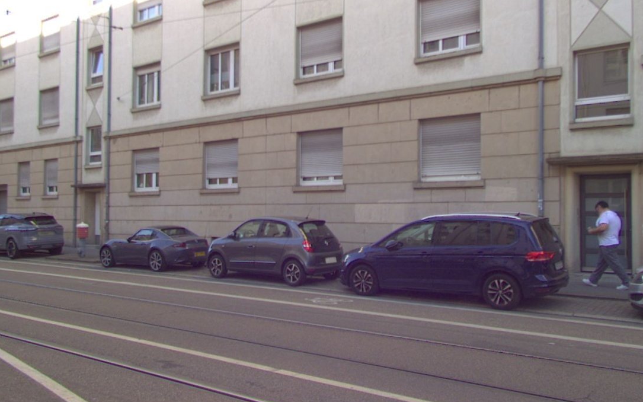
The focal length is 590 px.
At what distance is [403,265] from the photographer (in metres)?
11.5

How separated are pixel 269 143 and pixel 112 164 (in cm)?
846

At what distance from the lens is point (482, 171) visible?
1481 cm

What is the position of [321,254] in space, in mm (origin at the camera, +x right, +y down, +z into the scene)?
(-11, 1176, 13552)

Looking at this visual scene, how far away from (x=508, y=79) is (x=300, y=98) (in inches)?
251

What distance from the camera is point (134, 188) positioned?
2315cm

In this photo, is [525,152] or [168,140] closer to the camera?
[525,152]

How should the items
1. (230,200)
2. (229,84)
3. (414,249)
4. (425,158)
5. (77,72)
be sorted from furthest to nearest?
(77,72) > (229,84) > (230,200) > (425,158) > (414,249)

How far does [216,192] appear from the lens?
20.0 meters

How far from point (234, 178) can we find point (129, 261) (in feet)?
15.5

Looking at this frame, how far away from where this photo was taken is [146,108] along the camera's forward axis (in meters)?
22.8

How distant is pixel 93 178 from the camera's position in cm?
2455

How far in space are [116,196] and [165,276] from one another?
29.0 ft

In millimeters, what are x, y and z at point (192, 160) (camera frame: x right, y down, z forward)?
(-4621, -1409, 20946)

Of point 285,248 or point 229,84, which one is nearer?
point 285,248

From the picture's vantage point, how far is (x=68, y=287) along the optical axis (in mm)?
12333

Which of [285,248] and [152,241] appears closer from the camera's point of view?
[285,248]

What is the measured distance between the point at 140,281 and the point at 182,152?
8251 mm

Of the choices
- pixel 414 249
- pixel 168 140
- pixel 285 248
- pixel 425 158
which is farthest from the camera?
pixel 168 140

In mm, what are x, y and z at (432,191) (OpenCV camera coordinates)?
(2860, -234, 15520)

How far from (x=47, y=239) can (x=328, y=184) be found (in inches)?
432

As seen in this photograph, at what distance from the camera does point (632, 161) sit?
511 inches

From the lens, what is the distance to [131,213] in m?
22.9
